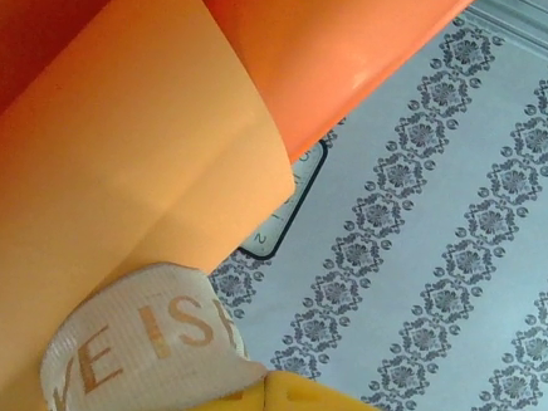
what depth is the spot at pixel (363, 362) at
67.5 centimeters
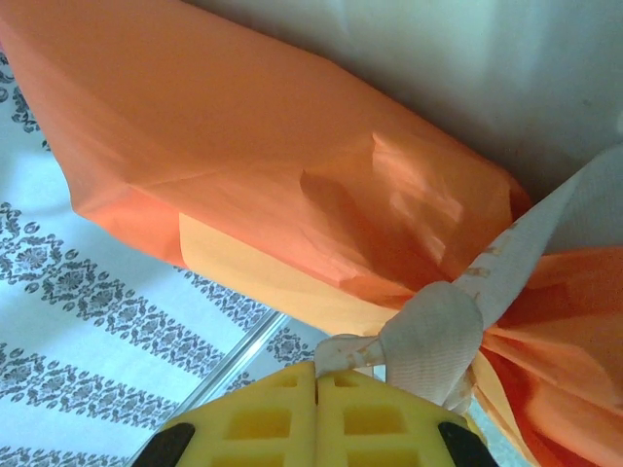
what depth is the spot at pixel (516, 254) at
9.2 centimeters
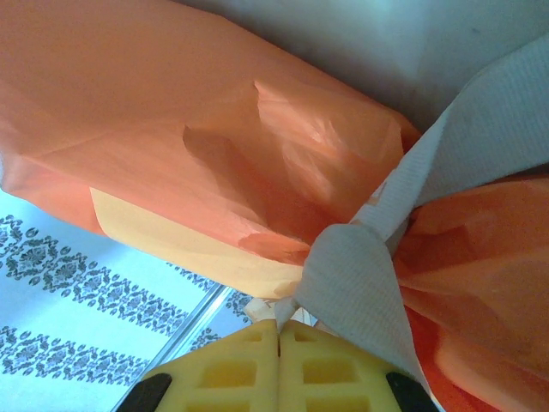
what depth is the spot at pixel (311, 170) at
9.5 centimeters
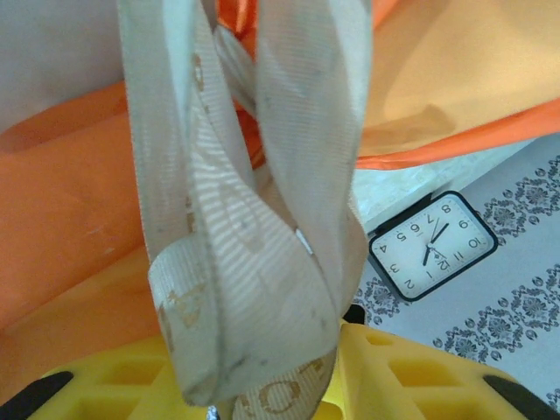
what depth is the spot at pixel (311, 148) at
7.3 centimeters
